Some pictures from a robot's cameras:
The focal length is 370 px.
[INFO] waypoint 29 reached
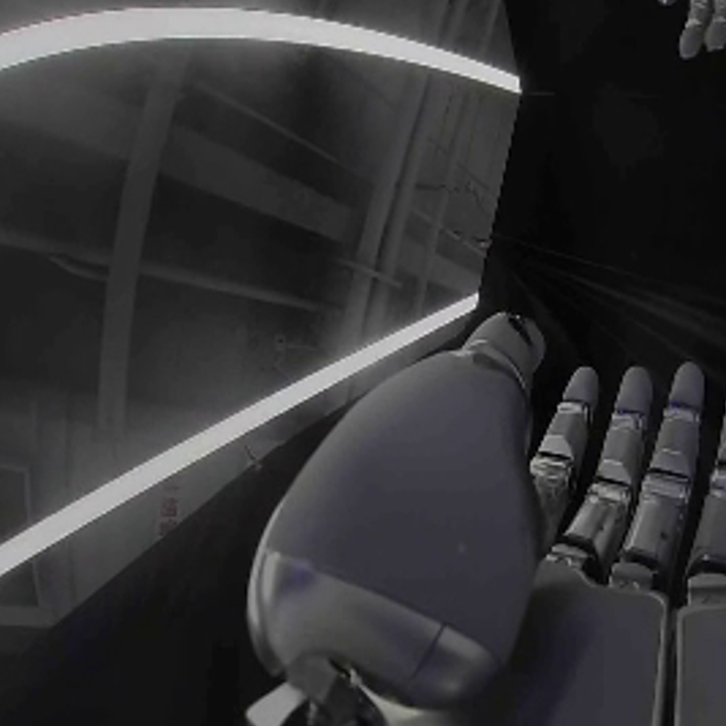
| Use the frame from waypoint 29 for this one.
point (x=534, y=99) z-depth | 1.2 m |
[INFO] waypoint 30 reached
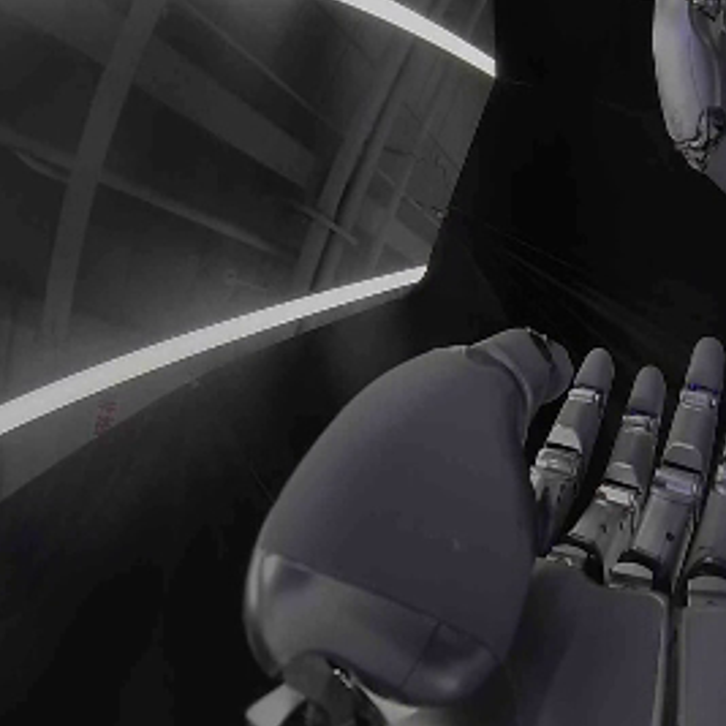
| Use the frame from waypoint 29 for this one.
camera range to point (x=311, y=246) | 2.2 m |
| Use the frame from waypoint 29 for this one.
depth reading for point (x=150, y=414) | 2.0 m |
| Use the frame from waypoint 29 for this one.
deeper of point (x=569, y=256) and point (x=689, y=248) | point (x=569, y=256) |
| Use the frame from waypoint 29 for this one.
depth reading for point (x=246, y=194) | 1.9 m |
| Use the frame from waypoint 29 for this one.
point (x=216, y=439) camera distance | 1.4 m |
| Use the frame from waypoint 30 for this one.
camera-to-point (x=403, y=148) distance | 2.5 m |
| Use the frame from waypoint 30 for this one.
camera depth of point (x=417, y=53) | 2.2 m |
